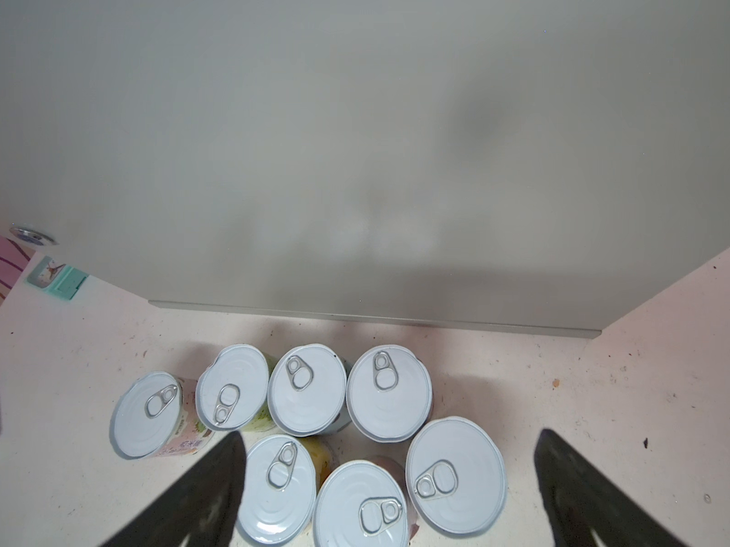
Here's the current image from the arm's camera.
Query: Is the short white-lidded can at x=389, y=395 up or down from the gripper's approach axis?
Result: down
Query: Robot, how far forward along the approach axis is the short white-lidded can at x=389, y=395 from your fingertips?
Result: 12.9 centimeters
